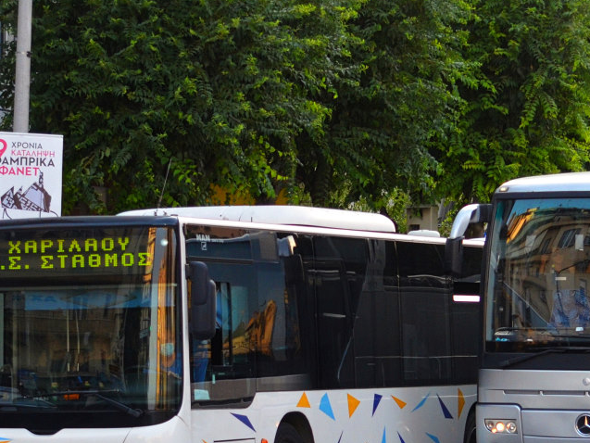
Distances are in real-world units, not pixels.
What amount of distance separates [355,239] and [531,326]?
199cm

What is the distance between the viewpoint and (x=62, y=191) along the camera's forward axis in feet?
82.0

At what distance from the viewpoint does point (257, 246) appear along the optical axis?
55.5 feet

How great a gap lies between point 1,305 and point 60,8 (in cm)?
1015

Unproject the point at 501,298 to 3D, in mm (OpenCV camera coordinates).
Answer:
(2015, 755, 17961)

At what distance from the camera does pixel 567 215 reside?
17.8 meters

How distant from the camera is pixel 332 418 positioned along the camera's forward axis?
696 inches

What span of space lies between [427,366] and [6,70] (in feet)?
32.0

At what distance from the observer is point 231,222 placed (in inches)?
652

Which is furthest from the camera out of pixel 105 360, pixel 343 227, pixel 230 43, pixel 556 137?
pixel 556 137

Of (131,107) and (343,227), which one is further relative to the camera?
(131,107)

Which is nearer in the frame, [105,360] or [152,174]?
[105,360]

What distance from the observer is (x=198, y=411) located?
15.7 m

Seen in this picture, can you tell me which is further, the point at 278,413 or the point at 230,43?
the point at 230,43

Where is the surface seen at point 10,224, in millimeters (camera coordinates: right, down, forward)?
(-2439, 29, 16079)

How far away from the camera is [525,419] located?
17.7 metres

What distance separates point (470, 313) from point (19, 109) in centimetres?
616

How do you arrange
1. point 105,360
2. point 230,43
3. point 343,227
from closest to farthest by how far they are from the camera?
point 105,360, point 343,227, point 230,43

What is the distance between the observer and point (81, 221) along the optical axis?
1578 centimetres

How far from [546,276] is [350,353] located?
207 centimetres

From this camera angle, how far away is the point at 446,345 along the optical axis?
20.0 m

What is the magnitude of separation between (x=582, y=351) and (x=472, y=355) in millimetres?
3166

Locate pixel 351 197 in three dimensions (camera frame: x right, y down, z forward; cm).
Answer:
(93, -39, 3054)
